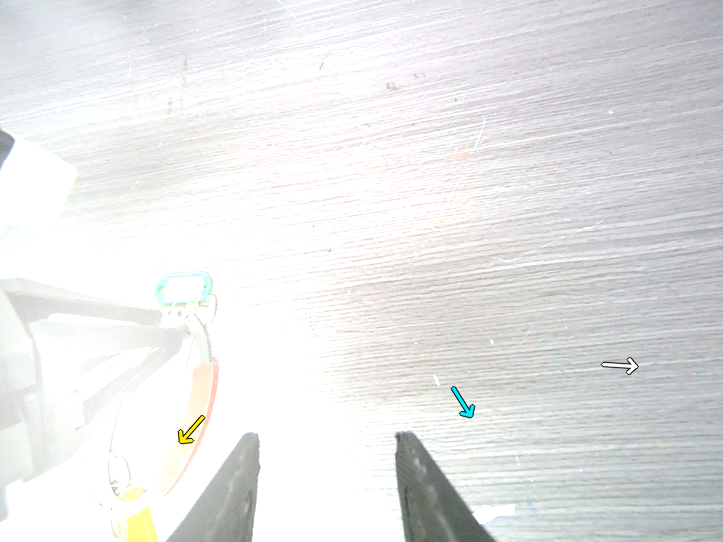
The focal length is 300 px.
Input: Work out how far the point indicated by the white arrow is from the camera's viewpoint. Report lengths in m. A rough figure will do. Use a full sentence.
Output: The image puts the point indicated by the white arrow at a depth of 0.20 m.
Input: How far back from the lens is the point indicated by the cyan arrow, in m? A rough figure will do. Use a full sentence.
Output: The point indicated by the cyan arrow appears at a camera distance of 0.20 m.
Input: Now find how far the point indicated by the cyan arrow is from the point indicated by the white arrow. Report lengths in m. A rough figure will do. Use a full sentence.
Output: Going straight from the point indicated by the white arrow to the point indicated by the cyan arrow covers 0.10 m.
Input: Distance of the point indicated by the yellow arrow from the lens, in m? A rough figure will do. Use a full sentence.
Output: The point indicated by the yellow arrow appears at a camera distance of 0.19 m.
